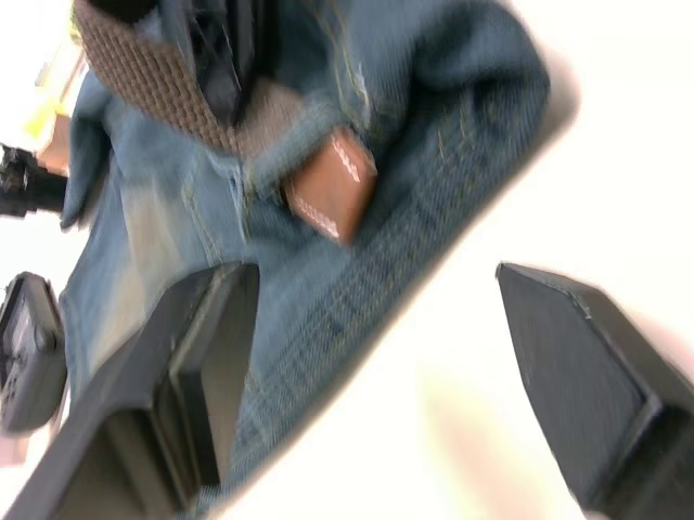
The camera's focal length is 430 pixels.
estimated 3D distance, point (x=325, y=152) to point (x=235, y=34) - 7.1 centimeters.
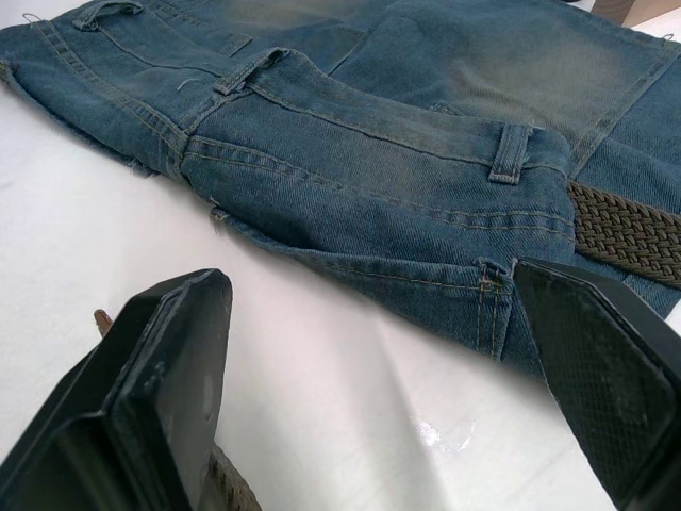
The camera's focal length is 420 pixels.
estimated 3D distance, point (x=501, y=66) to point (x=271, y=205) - 21.2 centimeters.
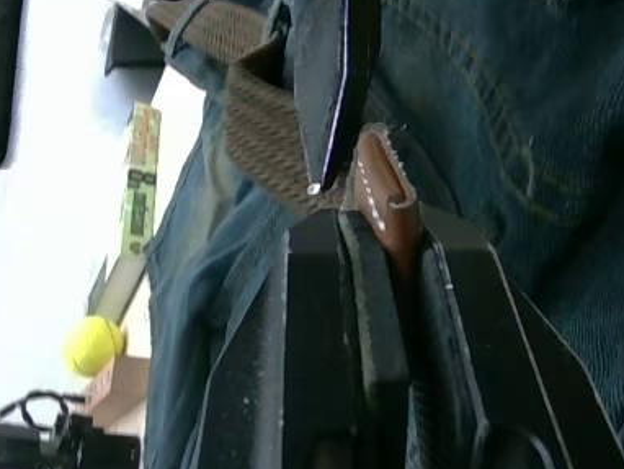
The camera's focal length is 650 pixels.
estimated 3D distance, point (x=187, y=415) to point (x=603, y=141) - 32.4 centimeters.
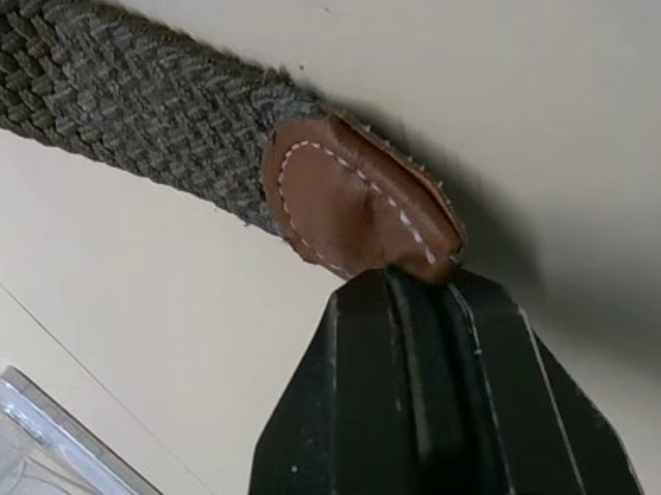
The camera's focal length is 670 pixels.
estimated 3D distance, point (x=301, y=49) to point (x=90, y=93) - 4.3 centimeters.
